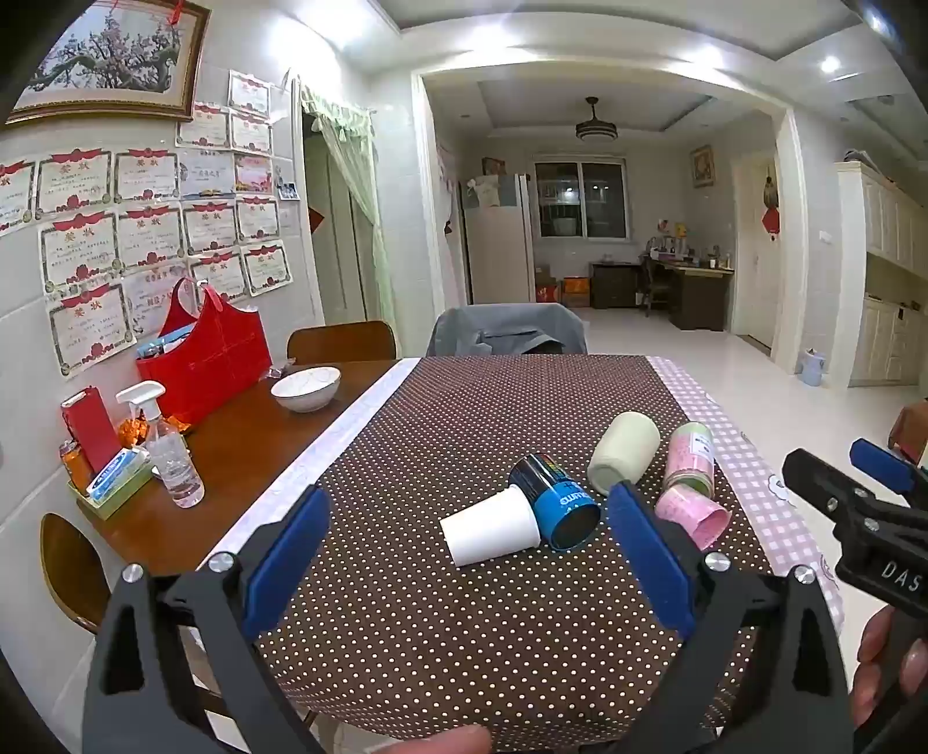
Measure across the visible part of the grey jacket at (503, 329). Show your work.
True size ≈ 50.6 cm
Opposite edges: (432, 332), (584, 327)
Size in the image = √((584 - 432)² + (332 - 327)²) = 152 px
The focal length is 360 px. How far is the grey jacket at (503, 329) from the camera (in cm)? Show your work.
Depth = focal length × true size / size in the image = 360 × 50.6 / 152 = 119.8 cm
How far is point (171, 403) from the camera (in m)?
0.683
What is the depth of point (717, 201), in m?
3.074
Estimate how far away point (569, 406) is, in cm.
65.5
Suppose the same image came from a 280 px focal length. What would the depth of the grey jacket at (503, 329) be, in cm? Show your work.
Depth = focal length × true size / size in the image = 280 × 50.6 / 152 = 93.2 cm
